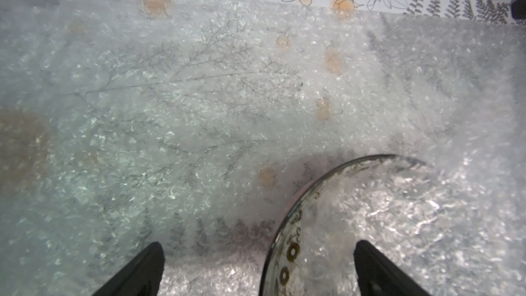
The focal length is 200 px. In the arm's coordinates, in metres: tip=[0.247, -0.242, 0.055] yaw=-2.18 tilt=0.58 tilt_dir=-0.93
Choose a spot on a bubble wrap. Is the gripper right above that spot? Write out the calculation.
Bubble wrap: at (184, 97)
Spot straight below the gripper: (244, 220)
Offset right in the picture ≈ -0.040 m
Offset up in the picture ≈ 0.077 m
Picture right, in the arm's axes = (cos(yaw), sin(yaw)) = (cos(-2.18), sin(-2.18)) = (-0.572, -0.820)
Picture up, in the arm's axes = (-sin(yaw), cos(yaw)) = (0.820, -0.572)
Move = offset right × picture right + offset up × picture up = -0.040 × (-0.572, -0.820) + 0.077 × (0.820, -0.572) = (0.086, -0.011) m
Goal = tip + move = (0.247, -0.242) + (0.086, -0.011) = (0.333, -0.253) m
Distance to move = √(0.086² + (-0.011)²) = 0.087 m
Lined up (within 0.02 m)? 0.087 ≥ 0.02, so no
